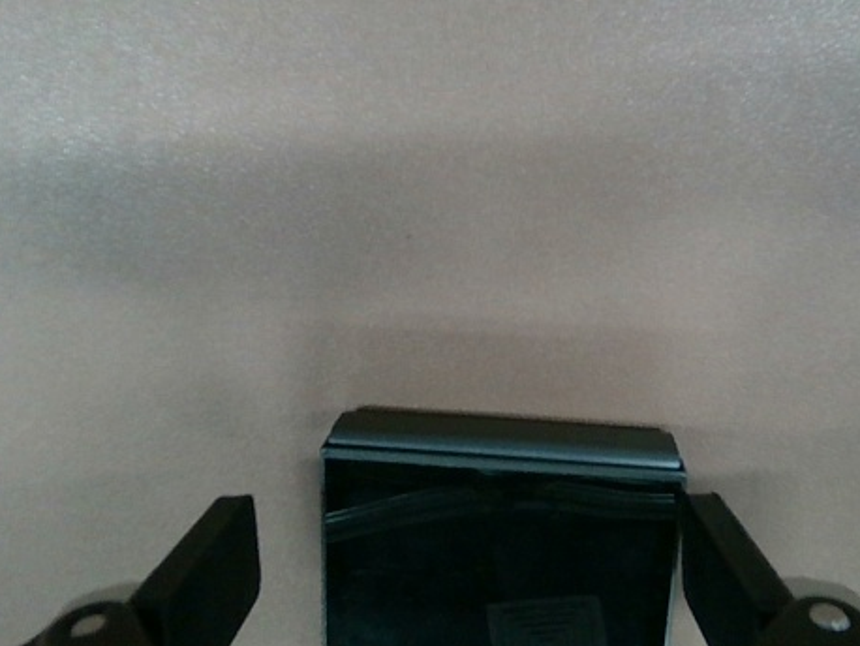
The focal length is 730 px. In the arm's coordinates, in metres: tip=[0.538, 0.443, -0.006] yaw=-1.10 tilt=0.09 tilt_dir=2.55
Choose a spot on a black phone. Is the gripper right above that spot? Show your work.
Black phone: pixel (504, 558)
Where the gripper would land: (471, 505)
Offset right in the image ≈ 0.009 m
Offset up in the image ≈ 0.001 m
Image right, in the arm's axes = (cos(yaw), sin(yaw)) = (cos(-1.10), sin(-1.10)) = (0.454, -0.891)
Image up, in the arm's axes = (-sin(yaw), cos(yaw)) = (0.891, 0.454)
Move = offset right * image right + offset up * image up = 0.009 * (0.454, -0.891) + 0.001 * (0.891, 0.454) = (0.005, -0.008) m
New position = tip + move = (0.538, 0.443) + (0.005, -0.008) = (0.543, 0.435) m
Distance to move = sqrt(0.005^2 + (-0.008)^2) = 0.009 m
Lined up (within 0.02 m)? 0.009 < 0.02, so yes
